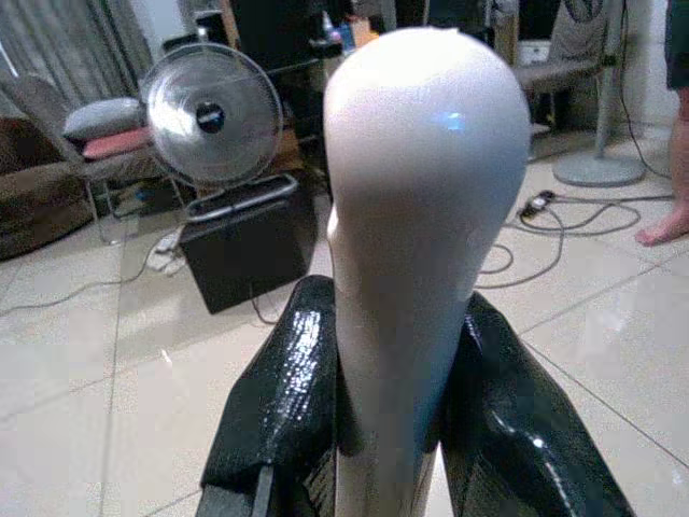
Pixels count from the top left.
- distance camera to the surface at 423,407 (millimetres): 66
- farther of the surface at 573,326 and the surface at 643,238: surface at 643,238
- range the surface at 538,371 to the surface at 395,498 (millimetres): 39
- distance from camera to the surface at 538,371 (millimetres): 82
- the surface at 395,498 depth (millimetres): 89
